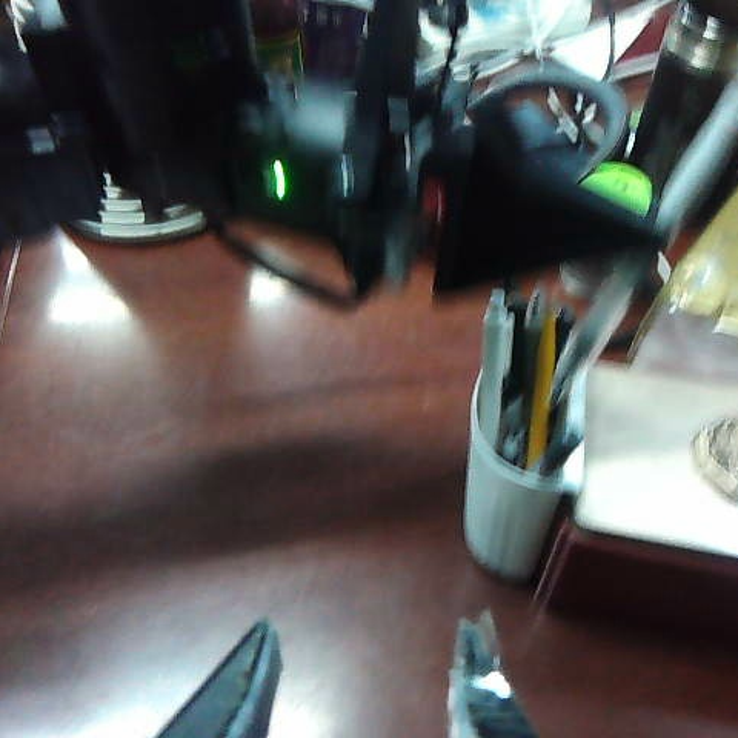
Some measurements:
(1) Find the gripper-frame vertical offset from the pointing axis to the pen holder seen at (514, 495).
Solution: Down 132 mm
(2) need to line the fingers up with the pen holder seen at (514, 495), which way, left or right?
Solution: Right
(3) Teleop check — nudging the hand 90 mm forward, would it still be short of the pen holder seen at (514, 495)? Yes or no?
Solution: Yes
